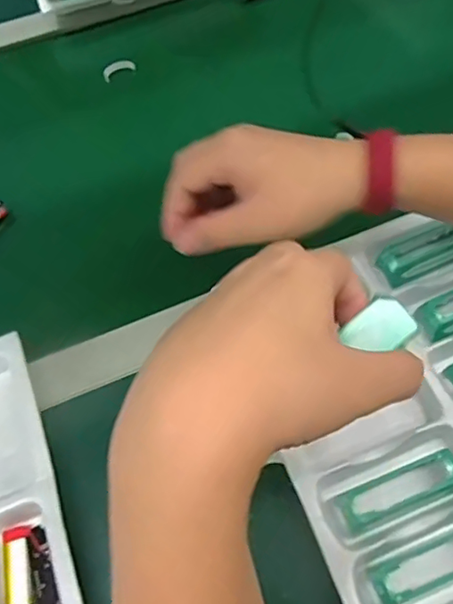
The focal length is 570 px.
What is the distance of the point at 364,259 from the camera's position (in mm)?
444

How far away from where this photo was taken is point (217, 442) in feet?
0.611

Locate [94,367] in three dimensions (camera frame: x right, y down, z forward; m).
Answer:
(-0.101, 0.049, 0.446)

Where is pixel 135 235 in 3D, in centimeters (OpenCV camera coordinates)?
(-9.8, -7.4, 62.1)

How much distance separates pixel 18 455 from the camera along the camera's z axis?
40.6 cm

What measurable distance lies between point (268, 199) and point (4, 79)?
0.444 meters

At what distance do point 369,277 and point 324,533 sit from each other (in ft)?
0.612

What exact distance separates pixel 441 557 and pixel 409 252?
0.222 m

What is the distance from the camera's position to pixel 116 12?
68.0 cm

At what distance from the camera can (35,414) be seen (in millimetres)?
414

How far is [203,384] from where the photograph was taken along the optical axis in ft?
0.633

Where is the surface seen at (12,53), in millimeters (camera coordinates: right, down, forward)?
(-250, -293, 666)

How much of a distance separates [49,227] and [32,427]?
0.265 metres

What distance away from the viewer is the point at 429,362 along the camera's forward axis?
40.4 centimetres

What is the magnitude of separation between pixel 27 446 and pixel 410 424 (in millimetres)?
266

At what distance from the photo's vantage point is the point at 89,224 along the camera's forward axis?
2.016 feet

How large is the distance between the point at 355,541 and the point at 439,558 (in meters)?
0.054

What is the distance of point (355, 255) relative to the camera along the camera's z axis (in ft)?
1.451

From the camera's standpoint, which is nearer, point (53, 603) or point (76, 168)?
point (53, 603)

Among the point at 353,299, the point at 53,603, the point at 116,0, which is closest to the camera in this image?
the point at 353,299

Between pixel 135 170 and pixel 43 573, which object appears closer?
pixel 43 573

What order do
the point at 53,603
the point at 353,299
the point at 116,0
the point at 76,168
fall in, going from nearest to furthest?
1. the point at 353,299
2. the point at 53,603
3. the point at 76,168
4. the point at 116,0

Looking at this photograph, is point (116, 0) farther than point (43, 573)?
Yes
